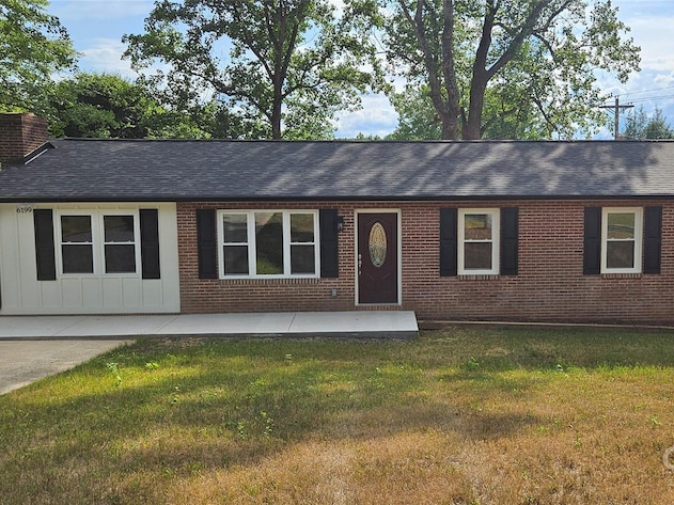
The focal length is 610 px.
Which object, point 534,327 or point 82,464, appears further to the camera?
point 534,327

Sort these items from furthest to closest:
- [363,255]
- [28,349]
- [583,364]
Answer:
[363,255]
[28,349]
[583,364]

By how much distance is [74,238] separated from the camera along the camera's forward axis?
474 inches

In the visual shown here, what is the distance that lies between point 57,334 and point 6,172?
400cm

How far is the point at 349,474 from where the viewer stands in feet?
14.8

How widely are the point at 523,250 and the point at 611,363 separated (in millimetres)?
3672

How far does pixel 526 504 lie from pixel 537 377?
11.6 feet

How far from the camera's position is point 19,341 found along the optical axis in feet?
34.5

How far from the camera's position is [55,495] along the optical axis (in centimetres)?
445

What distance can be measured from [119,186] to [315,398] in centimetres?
723

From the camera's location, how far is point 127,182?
40.0 feet

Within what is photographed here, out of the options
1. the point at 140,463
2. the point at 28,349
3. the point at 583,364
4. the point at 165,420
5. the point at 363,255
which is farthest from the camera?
the point at 363,255

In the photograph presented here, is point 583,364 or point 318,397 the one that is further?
point 583,364

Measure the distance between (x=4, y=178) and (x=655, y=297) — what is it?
41.2 feet

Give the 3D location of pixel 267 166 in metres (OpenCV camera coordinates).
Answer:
(-1.43, -1.83, 13.22)

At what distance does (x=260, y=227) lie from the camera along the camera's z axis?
1182cm

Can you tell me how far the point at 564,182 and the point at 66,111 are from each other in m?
18.7

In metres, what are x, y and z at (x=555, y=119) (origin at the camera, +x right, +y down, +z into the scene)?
(10.65, -6.52, 28.65)

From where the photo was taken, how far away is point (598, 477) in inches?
166

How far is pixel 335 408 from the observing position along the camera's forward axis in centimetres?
611

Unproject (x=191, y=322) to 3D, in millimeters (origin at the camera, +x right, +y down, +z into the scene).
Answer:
(-2510, 1237, 11159)

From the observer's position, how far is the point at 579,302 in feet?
37.1

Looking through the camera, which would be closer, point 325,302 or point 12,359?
point 12,359
